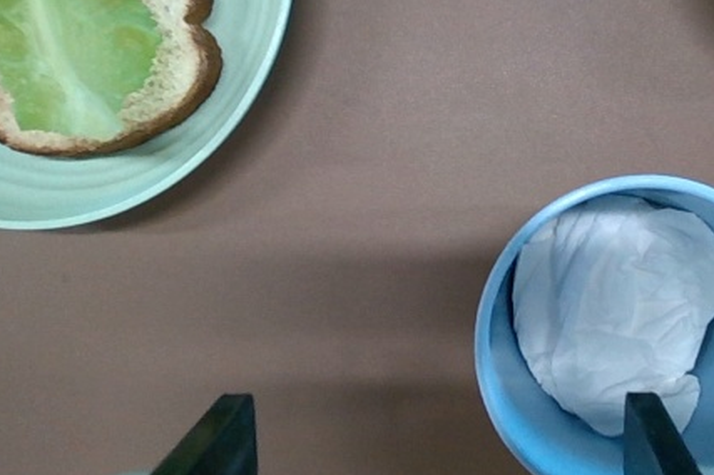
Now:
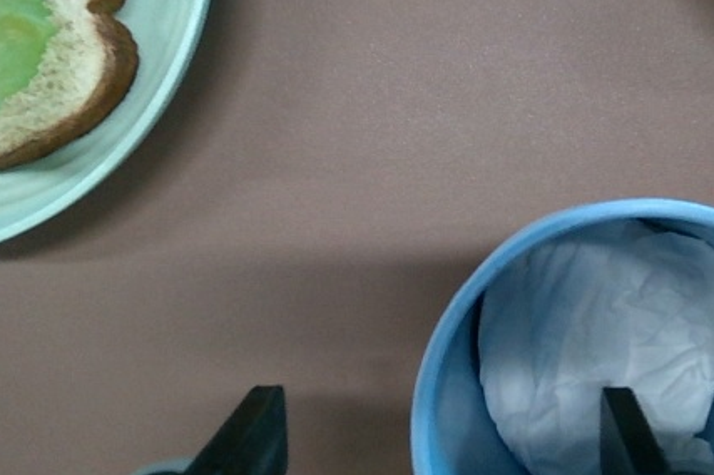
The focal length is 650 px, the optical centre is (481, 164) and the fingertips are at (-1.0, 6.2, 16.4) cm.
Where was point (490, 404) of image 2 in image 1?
[522, 346]
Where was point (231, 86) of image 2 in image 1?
[300, 86]
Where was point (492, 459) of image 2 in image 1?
[525, 387]
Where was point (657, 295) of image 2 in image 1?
[658, 259]
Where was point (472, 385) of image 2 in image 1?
[510, 333]
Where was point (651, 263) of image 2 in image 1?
[653, 233]
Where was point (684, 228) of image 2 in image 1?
[679, 204]
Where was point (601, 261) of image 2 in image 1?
[613, 232]
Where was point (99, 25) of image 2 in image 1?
[194, 34]
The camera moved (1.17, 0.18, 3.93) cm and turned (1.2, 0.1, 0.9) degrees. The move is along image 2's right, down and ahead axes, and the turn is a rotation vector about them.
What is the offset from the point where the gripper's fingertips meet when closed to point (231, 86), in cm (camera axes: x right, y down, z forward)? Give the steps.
Match in image 1: (300, 86)
Lens distortion: small
With the camera's turn undone = (300, 86) rotated by (-1.2, -0.1, -0.9) degrees = (298, 103)
Parallax in x = 298 - 231 = 67 px
Pixels from centre = 298 - 481 = -183 px
Depth = (focal length × move right - pixels from centre × move ahead) / parallax = (650 × 1.17 - (-183) × 3.93) / 67 = (760.5 - (-719.19)) / 67 = 1479.69 / 67 = 22.1 cm
Right of the camera = (x - centre x) × depth / focal length = (231 - 481) × 22.1 / 650 = -8.5 cm
Down from the camera = (y - centre y) × depth / focal length = (86 - 164) × 22.1 / 650 = -2.7 cm
From the fingertips = (right, down, depth) - fingertips = (-8.5, -2.7, 22.1) - (-1.0, 6.2, 16.4) = (-7.5, -8.9, 5.7) cm
If I closed now, would that point be between the fingertips? no
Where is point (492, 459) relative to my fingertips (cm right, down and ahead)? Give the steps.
Match in image 1: (525, 387)
Lens distortion: small
With the camera's turn undone = (525, 387) rotated by (-1.2, -0.1, -0.9) degrees = (528, 402)
Parallax in y = 402 - 459 = -57 px
Pixels from centre = 402 - 164 = 238 px
Depth = (focal length × move down - pixels from centre × move ahead) / parallax = (650 × 0.18 - 238 × 3.93) / (-57) = (117 - 935.34) / (-57) = -818.34 / (-57) = 14.4 cm
Right of the camera = (x - centre x) × depth / focal length = (492 - 481) × 14.4 / 650 = 0.2 cm
Down from the camera = (y - centre y) × depth / focal length = (459 - 164) × 14.4 / 650 = 6.5 cm
From the fingertips = (right, down, depth) - fingertips = (0.2, 6.5, 14.4) - (-1.0, 6.2, 16.4) = (1.2, 0.3, -2.0) cm
If I closed now, would that point be between the fingertips? yes
